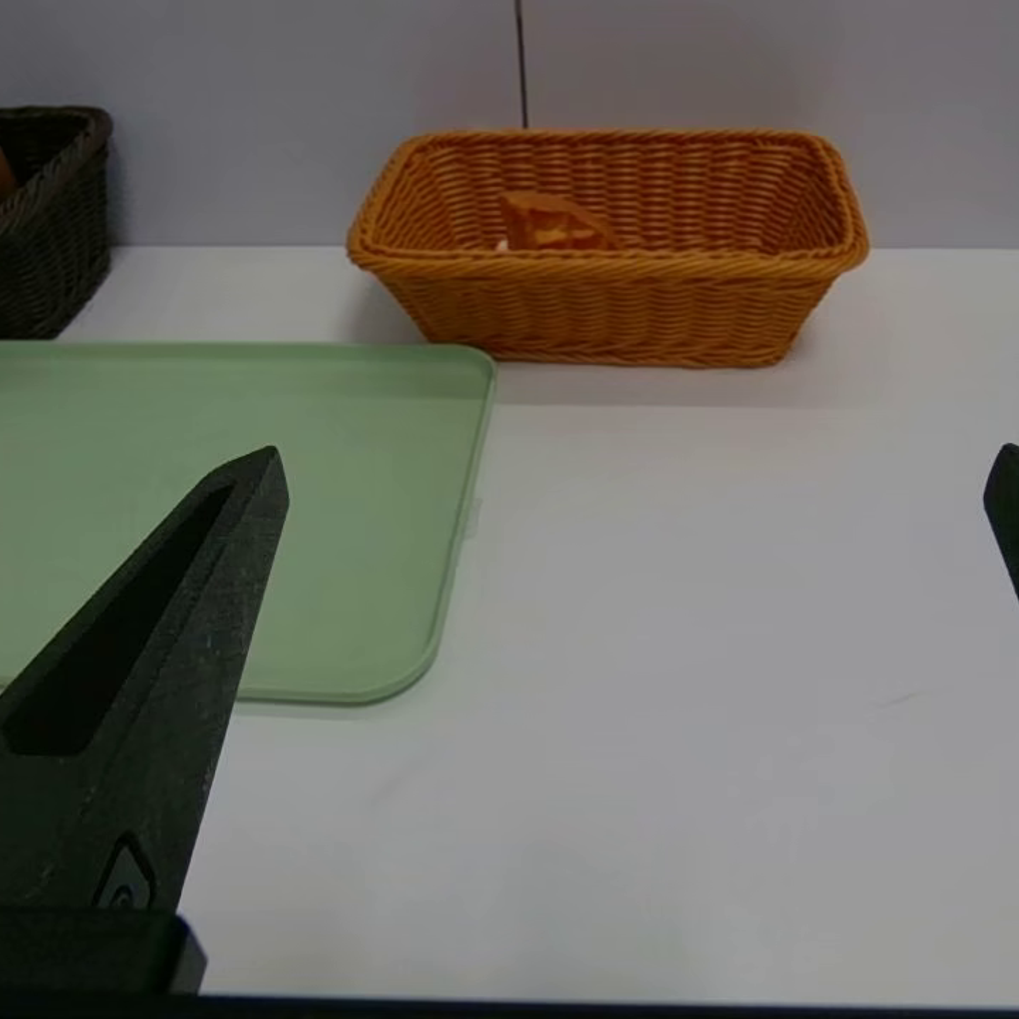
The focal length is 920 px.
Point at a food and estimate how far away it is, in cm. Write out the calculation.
Location: (549, 224)
Edges: (504, 220), (606, 220)
Size in the image = 606 - 504 = 102 px
Actual size: about 6.2 cm
Depth = focal length * actual size / size in the image = 920 * 6.2 / 102 = 55.9 cm
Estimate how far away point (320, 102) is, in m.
0.63
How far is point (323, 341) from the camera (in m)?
0.57
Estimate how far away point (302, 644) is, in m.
0.41
